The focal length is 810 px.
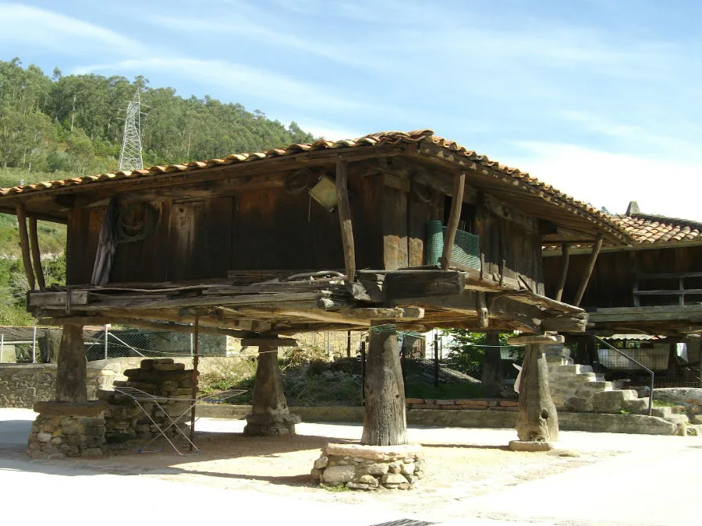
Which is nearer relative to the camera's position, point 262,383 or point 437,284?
point 437,284

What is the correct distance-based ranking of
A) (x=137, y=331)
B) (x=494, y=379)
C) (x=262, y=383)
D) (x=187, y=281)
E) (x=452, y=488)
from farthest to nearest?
(x=137, y=331) → (x=494, y=379) → (x=262, y=383) → (x=187, y=281) → (x=452, y=488)

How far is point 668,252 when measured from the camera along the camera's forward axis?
17.6m

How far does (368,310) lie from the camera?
893cm

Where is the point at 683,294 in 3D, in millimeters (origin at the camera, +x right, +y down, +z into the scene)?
(6903, 664, 17128)

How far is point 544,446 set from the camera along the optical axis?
1204 centimetres

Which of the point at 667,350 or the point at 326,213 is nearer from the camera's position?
the point at 326,213

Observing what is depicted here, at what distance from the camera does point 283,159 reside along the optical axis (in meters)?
8.92

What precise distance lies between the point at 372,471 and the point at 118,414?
5857 millimetres

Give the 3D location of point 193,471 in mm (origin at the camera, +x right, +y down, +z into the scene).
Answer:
(-1946, 2576, 9872)

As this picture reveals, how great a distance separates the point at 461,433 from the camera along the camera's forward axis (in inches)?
611

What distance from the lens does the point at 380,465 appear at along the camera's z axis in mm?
8548

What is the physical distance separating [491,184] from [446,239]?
5.09 feet

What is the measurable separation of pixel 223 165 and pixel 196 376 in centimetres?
330

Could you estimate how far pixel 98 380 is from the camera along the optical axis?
739 inches

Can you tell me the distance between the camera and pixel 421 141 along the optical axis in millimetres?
8199

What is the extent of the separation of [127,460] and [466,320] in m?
5.42

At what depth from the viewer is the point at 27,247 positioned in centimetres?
1149

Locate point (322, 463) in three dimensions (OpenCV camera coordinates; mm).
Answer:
(-309, 2166, 8722)

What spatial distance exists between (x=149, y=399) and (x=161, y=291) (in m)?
1.81

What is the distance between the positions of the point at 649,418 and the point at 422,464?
8191mm

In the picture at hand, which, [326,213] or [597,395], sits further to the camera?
[597,395]

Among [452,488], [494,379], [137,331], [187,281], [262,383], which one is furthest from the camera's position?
[137,331]
